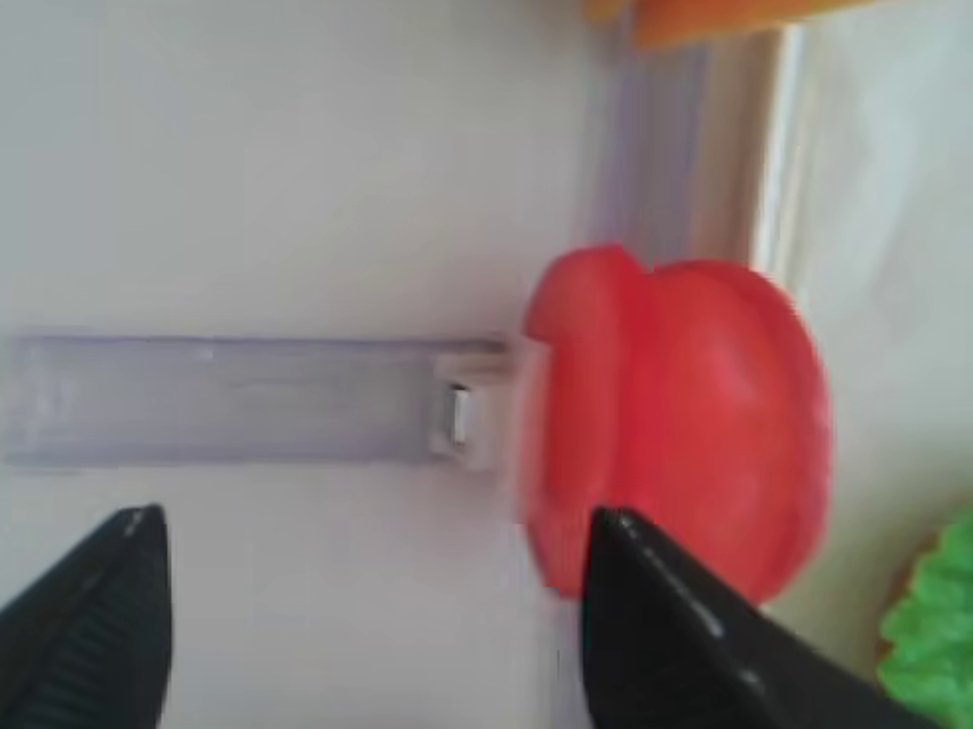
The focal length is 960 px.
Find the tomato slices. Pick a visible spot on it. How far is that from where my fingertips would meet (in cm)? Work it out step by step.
Where the fingertips would meet: at (380, 545), depth ≈ 12.1 cm
Tomato slices: at (676, 428), depth ≈ 20.5 cm
Forward = object depth − fingertip depth = 20.5 − 12.1 = 8.4 cm
Right of the fingertips ≈ 6.3 cm
Down from the fingertips ≈ -0.6 cm
Total distance = √(forward² + right² + down²) = √(8.4² + 6.3² + (-0.6)²) = 10.5 cm
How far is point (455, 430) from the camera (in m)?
0.236
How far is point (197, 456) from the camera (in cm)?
25.7
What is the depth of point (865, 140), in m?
0.265
